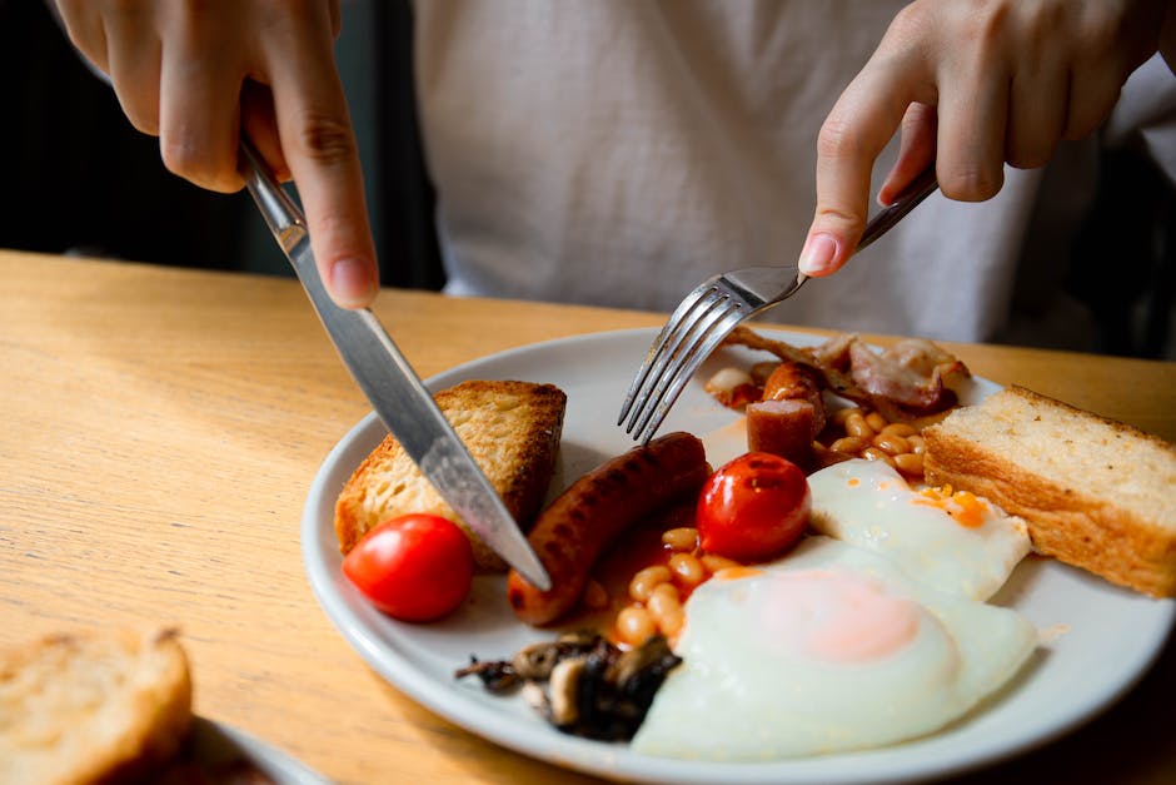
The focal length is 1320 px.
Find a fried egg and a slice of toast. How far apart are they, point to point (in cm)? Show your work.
Fried egg: at (825, 660), depth ≈ 33.1 cm
Slice of toast: at (488, 438), depth ≈ 42.6 cm
Offset in the image plane ≈ 10.5 cm
Depth offset = 42.6 - 33.1 = 9.5 cm
Straight-line distance = √(offset in the image plane² + depth offset²) = √(10.5² + 9.5²) = 14.2 cm
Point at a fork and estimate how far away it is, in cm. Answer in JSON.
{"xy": [724, 317], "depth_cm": 43.8}
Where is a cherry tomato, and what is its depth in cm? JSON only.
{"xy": [413, 566], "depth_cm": 35.8}
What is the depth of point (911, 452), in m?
0.45
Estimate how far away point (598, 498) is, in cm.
38.6
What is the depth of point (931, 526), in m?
0.38
